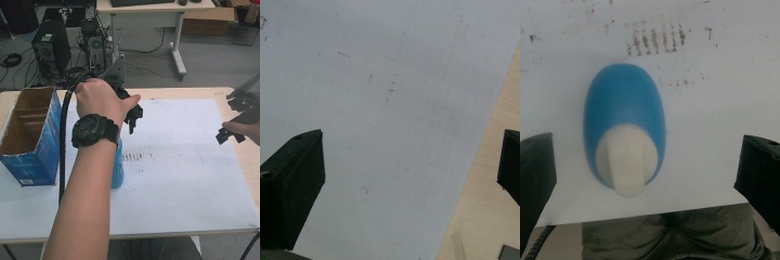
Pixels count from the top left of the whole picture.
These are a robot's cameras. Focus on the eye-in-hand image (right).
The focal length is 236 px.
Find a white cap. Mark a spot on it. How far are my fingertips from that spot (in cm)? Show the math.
Where the fingertips would meet: at (641, 145), depth ≈ 11.4 cm
White cap: at (627, 165), depth ≈ 11.5 cm
Forward = object depth - fingertip depth = 11.5 - 11.4 = 0.1 cm
Right of the fingertips ≈ -0.7 cm
Down from the fingertips ≈ 1.0 cm
Straight-line distance = sqrt(forward^2 + right^2 + down^2) = sqrt(0.1^2 + (-0.7)^2 + 1.0^2) = 1.2 cm
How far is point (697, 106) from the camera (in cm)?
30.6
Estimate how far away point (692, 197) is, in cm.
33.9
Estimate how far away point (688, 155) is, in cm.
32.3
